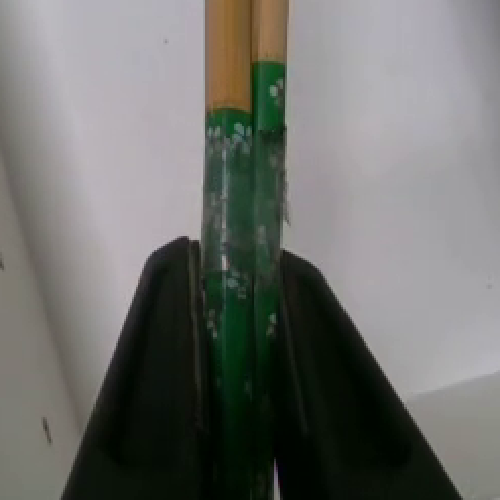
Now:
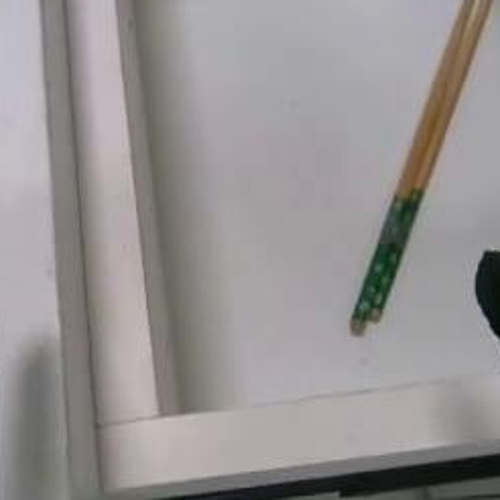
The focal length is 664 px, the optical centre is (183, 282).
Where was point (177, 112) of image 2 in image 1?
[22, 84]
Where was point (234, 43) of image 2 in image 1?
out of view
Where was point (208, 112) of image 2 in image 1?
[59, 80]
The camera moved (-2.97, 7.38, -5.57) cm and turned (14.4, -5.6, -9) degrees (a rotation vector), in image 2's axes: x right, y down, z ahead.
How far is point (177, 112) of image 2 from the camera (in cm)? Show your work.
Match in image 1: (22, 84)
Lens distortion: small
With the camera's turn undone = (22, 84) rotated by (-14.4, 5.6, 9) degrees = (113, 242)
Shift in y = 242 - 112 = 130 px
Pixels from centre = 242 - 282 = -40 px
Depth = (focal length * move down - pixels from centre * move ahead) / shift = (664 * 7.38 - (-40) * (-5.57)) / 130 = (4900.32 - 222.8) / 130 = 4677.52 / 130 = 36.0 cm
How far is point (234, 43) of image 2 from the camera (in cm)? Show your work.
Match in image 1: out of view, so can't triangulate
Estimated depth ≈ 37.2 cm
